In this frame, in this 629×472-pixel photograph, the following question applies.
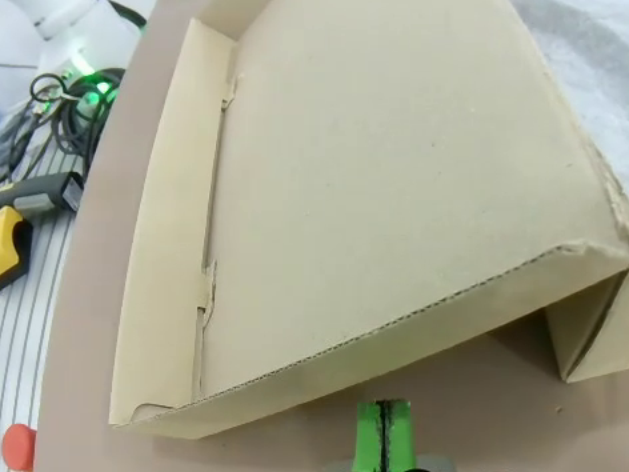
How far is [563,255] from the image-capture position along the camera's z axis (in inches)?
3.53

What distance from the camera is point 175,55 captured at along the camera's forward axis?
0.44 m

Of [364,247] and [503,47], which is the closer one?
[503,47]

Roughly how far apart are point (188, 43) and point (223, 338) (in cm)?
25.0

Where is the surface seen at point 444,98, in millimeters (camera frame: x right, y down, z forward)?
(44, -48, 158)

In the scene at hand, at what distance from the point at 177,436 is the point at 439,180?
0.17m

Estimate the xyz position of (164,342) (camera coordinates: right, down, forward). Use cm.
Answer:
(-7.9, 5.4, 23.9)

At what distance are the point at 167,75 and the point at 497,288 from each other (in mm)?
408

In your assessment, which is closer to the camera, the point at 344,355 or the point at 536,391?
the point at 344,355

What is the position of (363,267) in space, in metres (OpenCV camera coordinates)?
(0.017, 0.011, 0.164)

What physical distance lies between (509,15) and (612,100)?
0.216 feet

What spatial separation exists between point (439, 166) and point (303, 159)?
0.09m

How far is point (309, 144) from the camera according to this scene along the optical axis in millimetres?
227

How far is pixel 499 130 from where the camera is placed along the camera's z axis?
0.13 metres

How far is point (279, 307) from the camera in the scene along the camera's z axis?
0.20 metres

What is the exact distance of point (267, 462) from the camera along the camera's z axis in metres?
0.21

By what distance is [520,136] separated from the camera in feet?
0.41

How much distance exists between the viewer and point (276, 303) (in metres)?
0.21

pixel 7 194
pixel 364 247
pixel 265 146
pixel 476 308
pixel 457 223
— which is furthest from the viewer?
pixel 7 194

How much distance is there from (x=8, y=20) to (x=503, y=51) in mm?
2031

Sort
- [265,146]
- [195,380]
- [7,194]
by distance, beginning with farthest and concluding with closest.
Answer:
1. [7,194]
2. [265,146]
3. [195,380]

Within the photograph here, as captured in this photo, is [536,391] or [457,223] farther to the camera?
[536,391]

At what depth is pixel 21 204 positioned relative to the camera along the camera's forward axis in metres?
0.56
